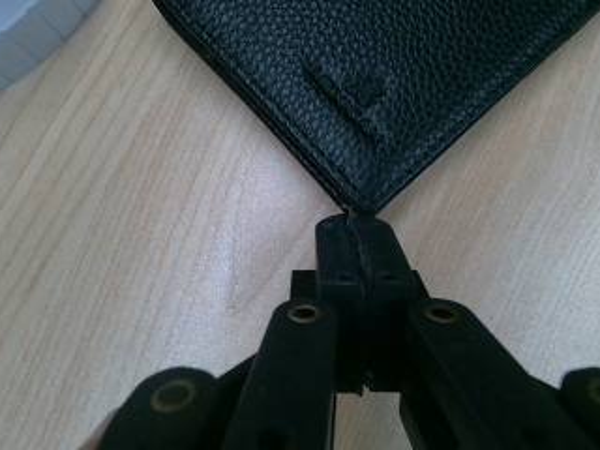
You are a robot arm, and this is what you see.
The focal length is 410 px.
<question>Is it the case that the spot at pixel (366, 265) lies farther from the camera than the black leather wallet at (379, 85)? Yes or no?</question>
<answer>no</answer>
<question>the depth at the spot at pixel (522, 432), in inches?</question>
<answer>1.9in</answer>
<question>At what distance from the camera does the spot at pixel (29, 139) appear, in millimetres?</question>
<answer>123mm</answer>
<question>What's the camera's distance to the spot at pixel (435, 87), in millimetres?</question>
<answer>109mm</answer>
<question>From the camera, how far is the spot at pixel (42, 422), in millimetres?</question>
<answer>112mm</answer>
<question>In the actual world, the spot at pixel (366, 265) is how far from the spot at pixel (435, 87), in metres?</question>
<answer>0.058m</answer>
